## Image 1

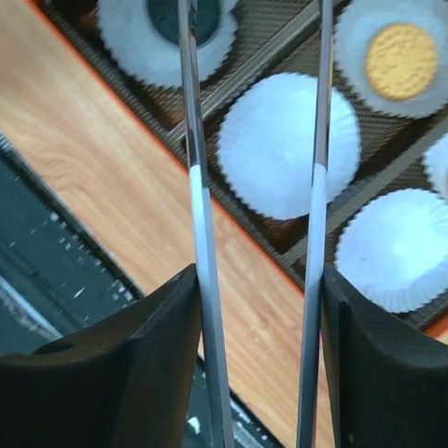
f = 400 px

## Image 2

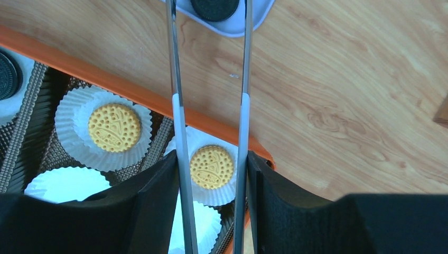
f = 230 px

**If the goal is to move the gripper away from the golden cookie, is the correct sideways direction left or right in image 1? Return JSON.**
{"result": "left"}

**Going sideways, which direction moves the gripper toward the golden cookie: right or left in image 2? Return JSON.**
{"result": "left"}

